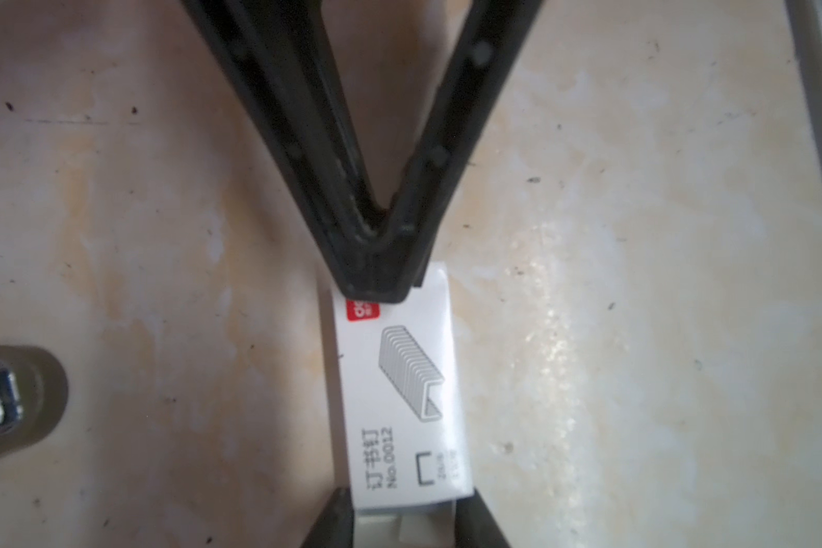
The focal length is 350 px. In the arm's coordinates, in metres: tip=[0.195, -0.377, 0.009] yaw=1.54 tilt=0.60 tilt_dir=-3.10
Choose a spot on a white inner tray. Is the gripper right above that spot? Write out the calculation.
White inner tray: at (402, 540)
Where the gripper would land: (401, 511)
Gap right in the picture ≈ 0.000 m
Gap up in the picture ≈ -0.003 m
Picture right, in the arm's axes = (cos(yaw), sin(yaw)) = (cos(1.54), sin(1.54)) = (0.031, 1.000)
Picture up, in the arm's axes = (-sin(yaw), cos(yaw)) = (-1.000, 0.031)
Move = gap right * picture right + gap up * picture up = 0.000 * (0.031, 1.000) + (-0.003) * (-1.000, 0.031) = (0.003, 0.000) m
Target = tip + move = (0.195, -0.377) + (0.003, 0.000) = (0.198, -0.377) m
Length of the move = sqrt(0.003^2 + 0.000^2) = 0.003 m
Lined up (within 0.02 m)? 0.003 < 0.02, so yes
